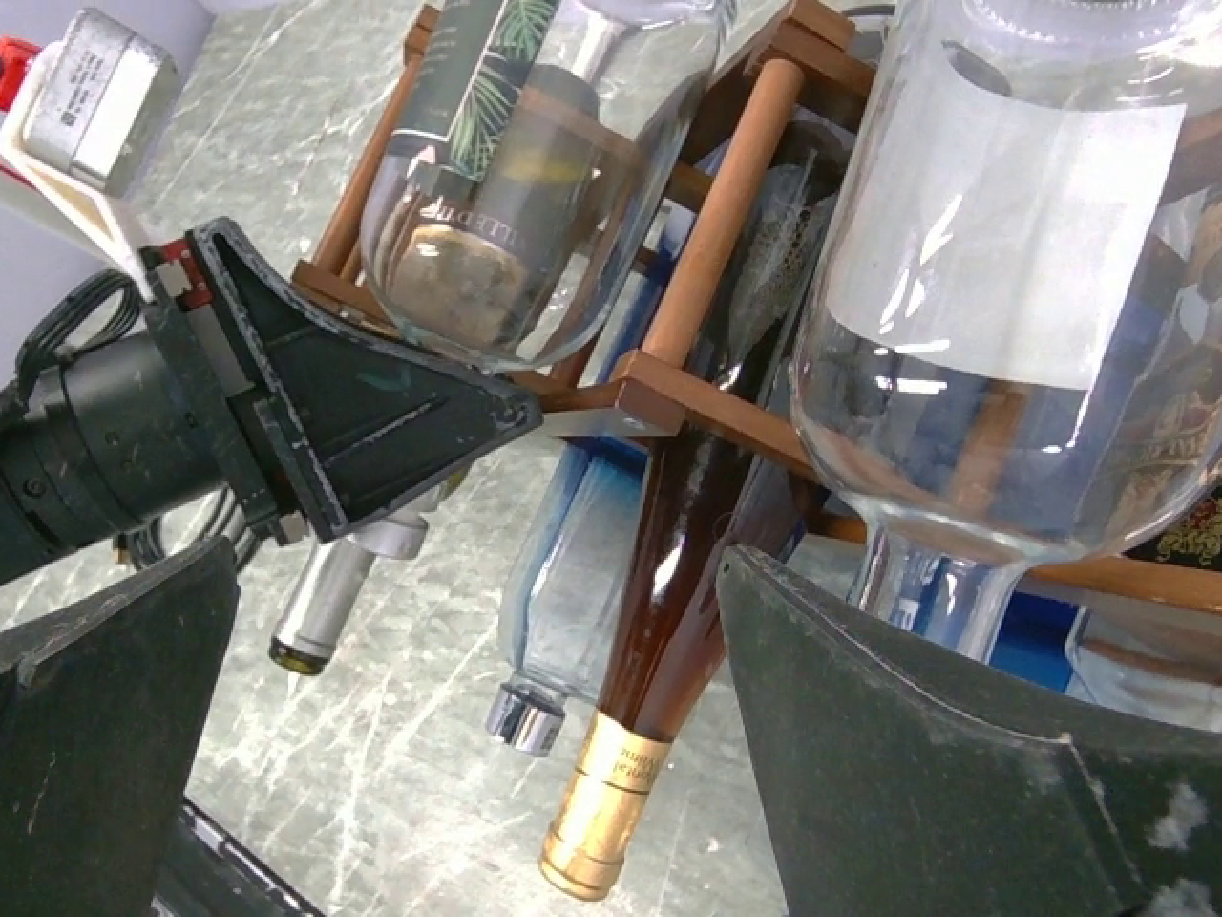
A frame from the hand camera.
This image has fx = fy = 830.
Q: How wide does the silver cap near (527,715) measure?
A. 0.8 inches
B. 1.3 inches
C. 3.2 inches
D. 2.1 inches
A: B
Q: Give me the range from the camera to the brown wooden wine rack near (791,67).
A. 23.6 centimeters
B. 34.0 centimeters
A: A
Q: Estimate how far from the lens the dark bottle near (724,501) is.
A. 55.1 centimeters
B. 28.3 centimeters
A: B
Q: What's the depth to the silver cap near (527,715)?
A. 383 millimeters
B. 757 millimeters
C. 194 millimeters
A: A
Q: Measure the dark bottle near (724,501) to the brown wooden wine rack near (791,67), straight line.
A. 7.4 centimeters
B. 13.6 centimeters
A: B
